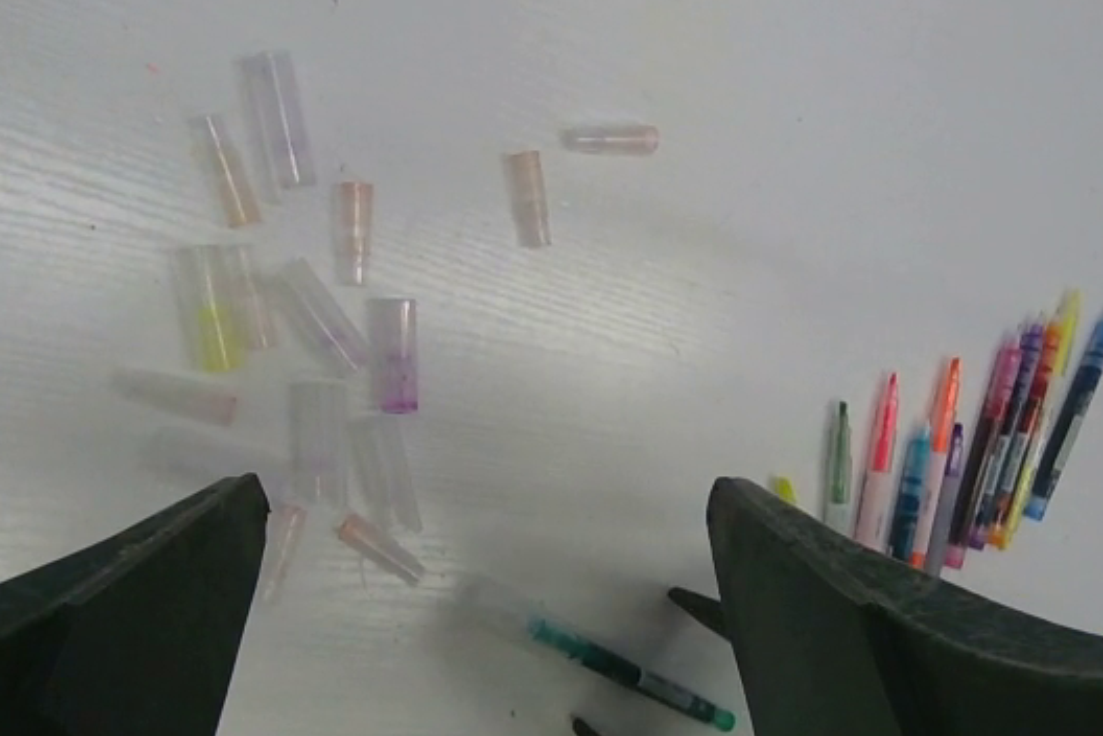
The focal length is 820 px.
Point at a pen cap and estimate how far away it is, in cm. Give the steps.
Pixel: (272, 84)
Edge pixels: (264, 52), (291, 188)
Size in the image = sqrt((291 - 264)**2 + (188 - 52)**2) = 139 px
Actual size ~ 4.1 cm
Depth = focal length * actual size / size in the image = 820 * 4.1 / 139 = 24.2 cm
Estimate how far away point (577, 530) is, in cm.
31.5
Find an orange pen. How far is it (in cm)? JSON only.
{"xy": [945, 398], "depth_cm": 38.1}
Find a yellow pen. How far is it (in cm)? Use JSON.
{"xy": [1070, 304], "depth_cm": 40.8}
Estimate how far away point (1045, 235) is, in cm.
39.8
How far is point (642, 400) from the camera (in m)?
0.319
